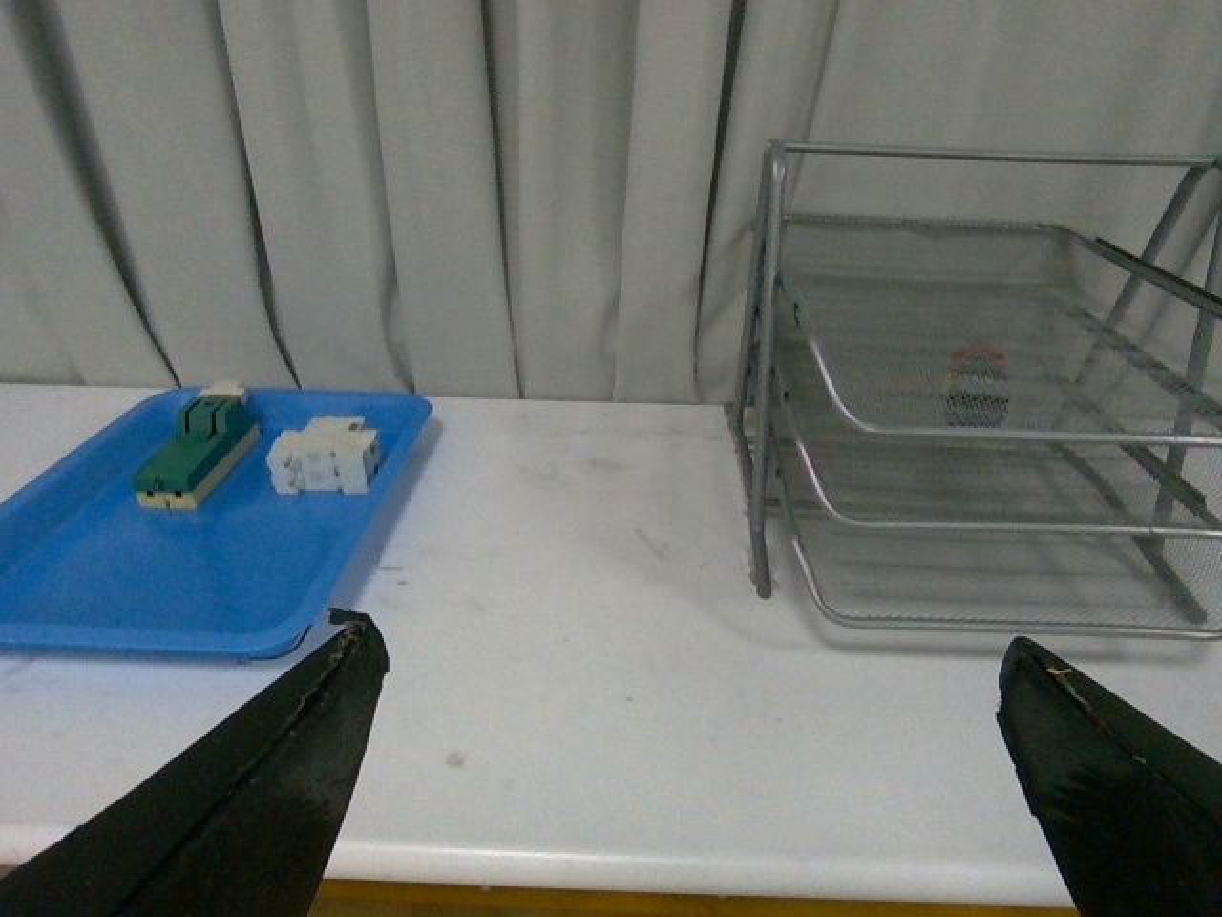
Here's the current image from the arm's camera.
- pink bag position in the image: no pink bag in this image
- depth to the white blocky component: 58.6 cm
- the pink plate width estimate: can't see any pink plate
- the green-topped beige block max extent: 12.1 cm
